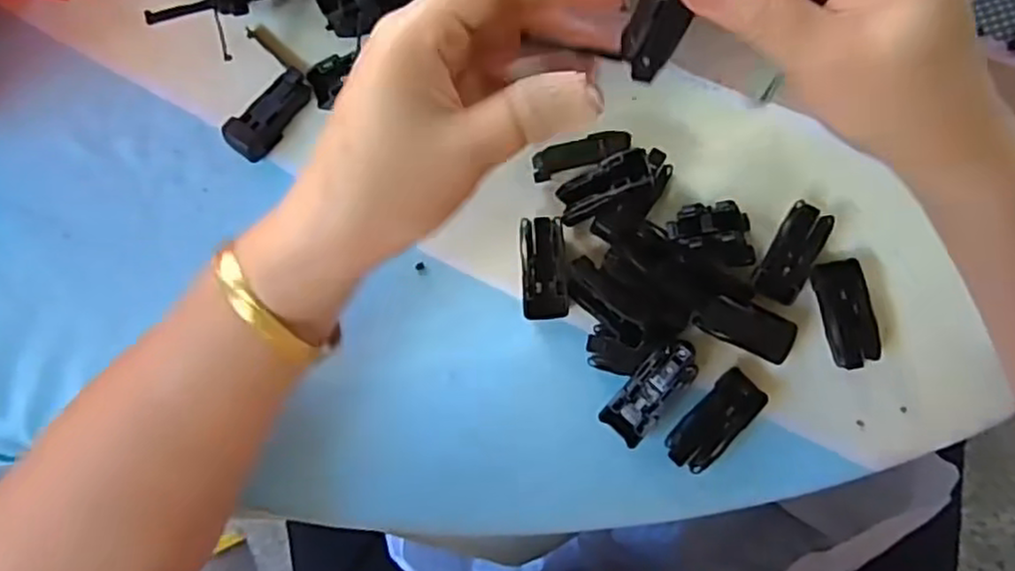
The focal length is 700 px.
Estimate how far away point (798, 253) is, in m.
0.32
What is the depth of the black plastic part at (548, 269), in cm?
32.5
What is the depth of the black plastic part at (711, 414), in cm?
30.8
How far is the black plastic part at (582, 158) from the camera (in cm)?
32.6
